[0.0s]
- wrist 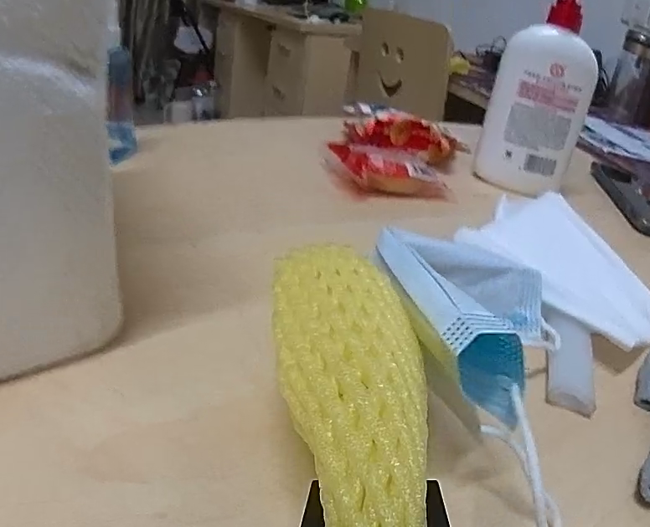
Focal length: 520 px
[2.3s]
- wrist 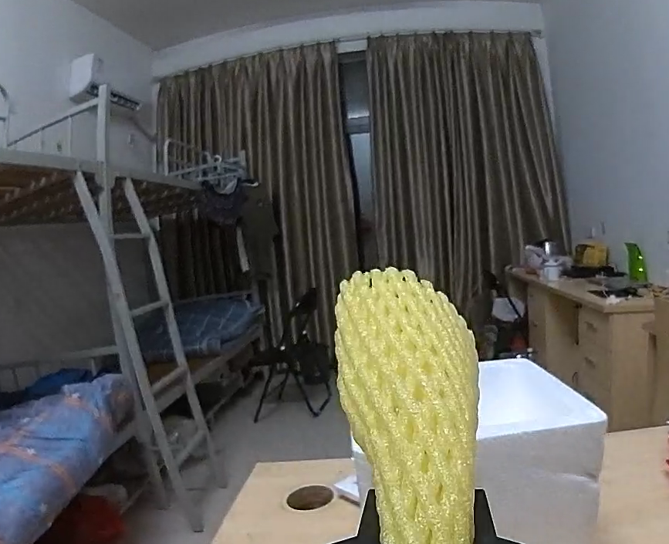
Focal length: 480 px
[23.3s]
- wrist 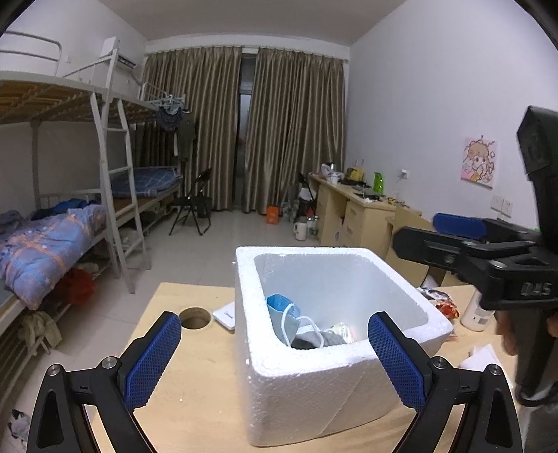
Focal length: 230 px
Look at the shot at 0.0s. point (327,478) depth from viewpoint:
9.4 centimetres
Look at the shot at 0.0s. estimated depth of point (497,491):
15.6 centimetres
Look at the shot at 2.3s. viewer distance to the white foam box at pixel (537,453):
27.0 centimetres
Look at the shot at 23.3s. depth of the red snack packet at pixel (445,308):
37.4 centimetres
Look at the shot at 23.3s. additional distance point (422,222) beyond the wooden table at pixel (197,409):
70.3 centimetres
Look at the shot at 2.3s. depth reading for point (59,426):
121.0 centimetres
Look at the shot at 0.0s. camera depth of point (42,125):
13.9 centimetres
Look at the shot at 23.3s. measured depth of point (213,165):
332.8 centimetres
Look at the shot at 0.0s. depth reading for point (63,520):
12.9 centimetres
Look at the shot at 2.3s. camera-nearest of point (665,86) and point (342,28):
point (665,86)
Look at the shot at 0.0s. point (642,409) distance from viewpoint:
20.0 centimetres
